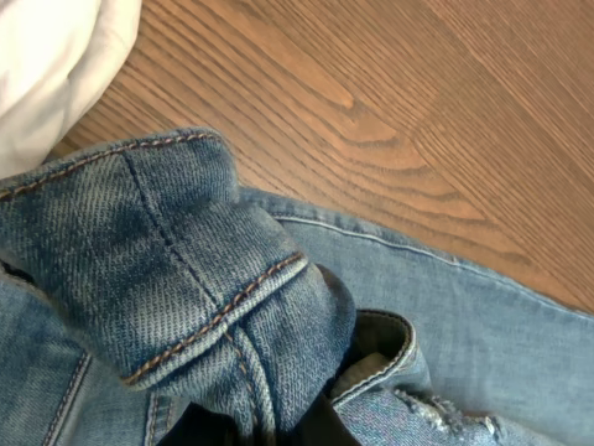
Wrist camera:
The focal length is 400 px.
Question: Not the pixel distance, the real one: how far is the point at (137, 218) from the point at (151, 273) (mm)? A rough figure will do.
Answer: 12

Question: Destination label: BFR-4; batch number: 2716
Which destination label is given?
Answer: BFR-4

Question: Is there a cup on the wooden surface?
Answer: No, there isn't.

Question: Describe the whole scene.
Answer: Blue denim clothing lies on a brown wooden surface, with part of it bunched up at the dark gripper tips at the bottom edge. Some white fabric is in the top left corner, and the upper right is bare wood.

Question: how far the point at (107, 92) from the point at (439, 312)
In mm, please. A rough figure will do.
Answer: 244

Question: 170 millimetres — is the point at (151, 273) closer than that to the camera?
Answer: yes

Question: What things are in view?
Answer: Blue denim clothing, some white fabric, a brown wooden surface and dark gripper tips.

